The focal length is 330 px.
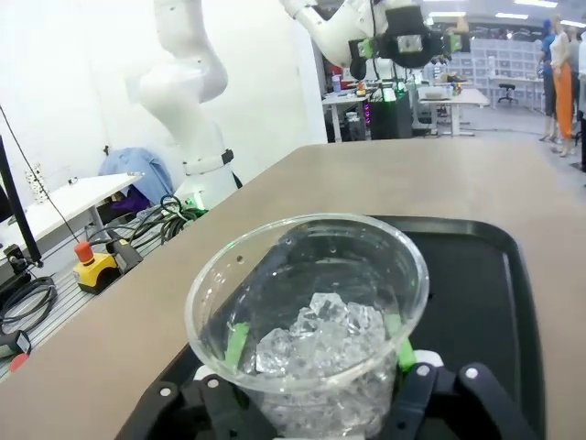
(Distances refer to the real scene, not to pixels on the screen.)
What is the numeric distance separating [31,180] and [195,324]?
134.9 centimetres

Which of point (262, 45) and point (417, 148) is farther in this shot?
point (262, 45)

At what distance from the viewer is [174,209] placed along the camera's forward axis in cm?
74.7

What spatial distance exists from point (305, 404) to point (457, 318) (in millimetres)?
195

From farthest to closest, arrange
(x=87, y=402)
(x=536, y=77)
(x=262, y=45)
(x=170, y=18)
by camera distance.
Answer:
1. (x=536, y=77)
2. (x=262, y=45)
3. (x=170, y=18)
4. (x=87, y=402)

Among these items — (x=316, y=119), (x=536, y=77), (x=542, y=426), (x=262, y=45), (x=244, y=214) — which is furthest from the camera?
(x=536, y=77)

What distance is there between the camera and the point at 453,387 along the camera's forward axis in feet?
0.30

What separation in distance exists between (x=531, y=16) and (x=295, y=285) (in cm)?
637.3

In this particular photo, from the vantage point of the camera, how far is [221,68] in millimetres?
706

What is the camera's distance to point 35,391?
0.22m

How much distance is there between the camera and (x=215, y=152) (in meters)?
0.73

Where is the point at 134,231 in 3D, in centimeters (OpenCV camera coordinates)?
(-40.0, 0.7, 75.7)

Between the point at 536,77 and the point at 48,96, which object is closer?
the point at 48,96

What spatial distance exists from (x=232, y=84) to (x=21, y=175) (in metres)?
1.64

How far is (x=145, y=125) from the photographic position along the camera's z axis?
2.17 meters

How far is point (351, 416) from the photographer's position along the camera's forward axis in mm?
94

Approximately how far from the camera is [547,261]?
26.3 cm

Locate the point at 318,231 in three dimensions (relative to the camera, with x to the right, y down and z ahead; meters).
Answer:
(0.011, 0.001, 0.149)

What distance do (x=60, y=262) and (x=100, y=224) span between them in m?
0.32

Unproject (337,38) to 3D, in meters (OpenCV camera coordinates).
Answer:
(0.075, -0.323, 0.490)

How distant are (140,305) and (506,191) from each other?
20.41 inches

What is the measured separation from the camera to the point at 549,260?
0.865 ft
